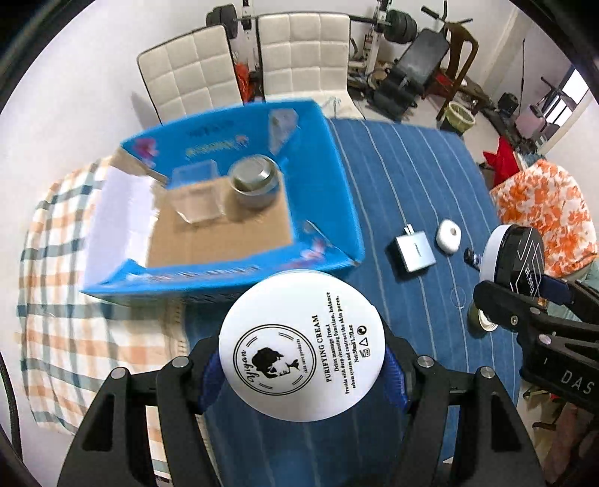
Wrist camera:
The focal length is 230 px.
Report the depth value at the grey power adapter @ x=414, y=250. Answer in centimeters.
29.9 centimetres.

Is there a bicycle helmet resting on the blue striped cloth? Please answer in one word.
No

Which is at a greater distance from the camera, the silver tin @ x=255, y=185 or the blue striped table @ x=412, y=180?
The blue striped table.

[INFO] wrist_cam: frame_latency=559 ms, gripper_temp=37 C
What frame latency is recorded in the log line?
The recorded frame latency is 559 ms.

camera to the white earbud case @ x=448, y=236 distance pls
Answer in centimeters.
31.6 centimetres.

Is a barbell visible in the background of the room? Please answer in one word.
Yes

Can you see whether the round white cream jar @ x=301, y=345 or the open blue cardboard box @ x=225, y=210 is farther from the camera?
The open blue cardboard box.

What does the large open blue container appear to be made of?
The large open blue container appears to be made of cardboard.

